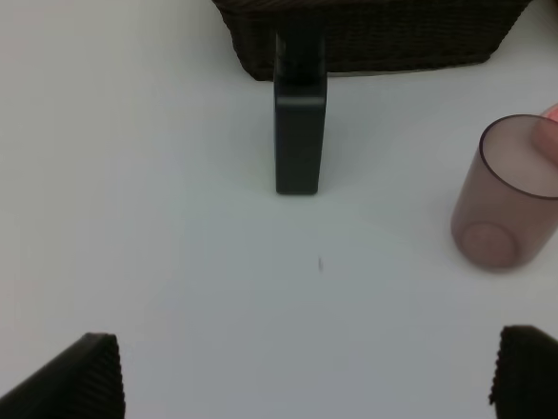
Which is at a greater distance from the camera, the point at (306, 178) or the point at (162, 32)? Answer: the point at (162, 32)
Camera-to-point at (423, 229) range? Report lengths in m. Answer: approximately 0.431m
what's the real distance the point at (302, 141) to the point at (306, 178)
Report lengths in m. Answer: approximately 0.044m
What's the depth of the point at (302, 141) in this frame? Report lengths in m. Answer: approximately 0.392m
What is the Euclidean distance between the point at (423, 229) and the point at (219, 305)? Report lengths in m. Answer: approximately 0.161m
How far back from the lens is the point at (219, 305)? Report lengths in m. Answer: approximately 0.393m
Compute the depth of the point at (380, 206) in camera coordinates. Report lengths in m. Answer: approximately 0.444m
The point at (170, 309) — depth? Report lengths in m. Answer: approximately 0.391m
